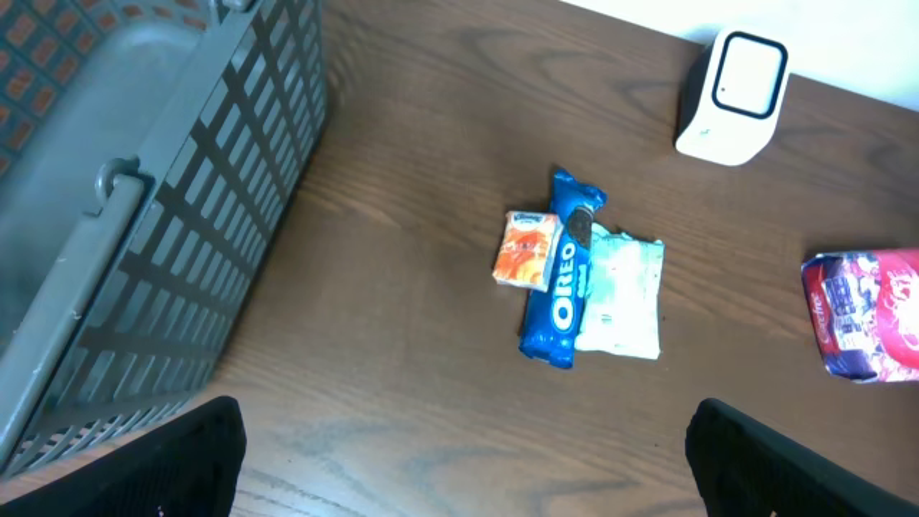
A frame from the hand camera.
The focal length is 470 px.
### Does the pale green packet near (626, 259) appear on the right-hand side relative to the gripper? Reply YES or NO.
YES.

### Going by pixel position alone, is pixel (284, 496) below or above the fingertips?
Below.

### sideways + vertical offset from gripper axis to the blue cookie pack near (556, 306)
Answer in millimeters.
Right by 88 millimeters, down by 161 millimeters.

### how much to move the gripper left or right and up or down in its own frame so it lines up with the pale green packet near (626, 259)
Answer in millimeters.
Right by 160 millimeters, down by 128 millimeters.

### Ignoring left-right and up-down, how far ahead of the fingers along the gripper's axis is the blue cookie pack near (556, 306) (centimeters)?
Approximately 30.3 centimeters.

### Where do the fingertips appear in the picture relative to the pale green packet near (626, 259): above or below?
Below.

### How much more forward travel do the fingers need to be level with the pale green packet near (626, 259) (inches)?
Approximately 13.3 inches.

